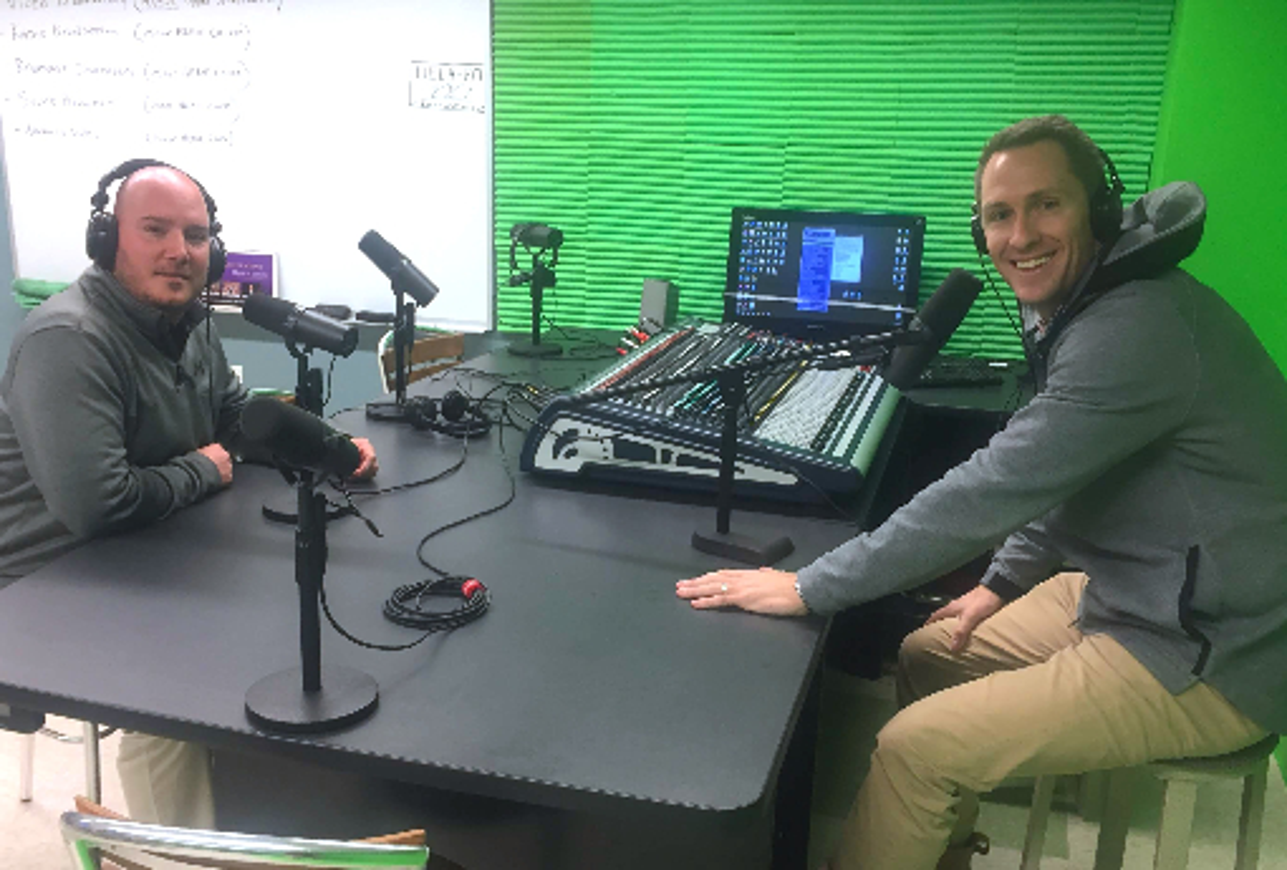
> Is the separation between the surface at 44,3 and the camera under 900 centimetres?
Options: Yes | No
Yes
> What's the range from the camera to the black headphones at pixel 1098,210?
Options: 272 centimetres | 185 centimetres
185 centimetres
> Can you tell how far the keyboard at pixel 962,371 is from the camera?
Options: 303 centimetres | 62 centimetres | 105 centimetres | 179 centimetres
303 centimetres
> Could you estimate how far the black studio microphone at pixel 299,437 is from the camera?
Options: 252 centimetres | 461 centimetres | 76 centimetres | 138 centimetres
138 centimetres
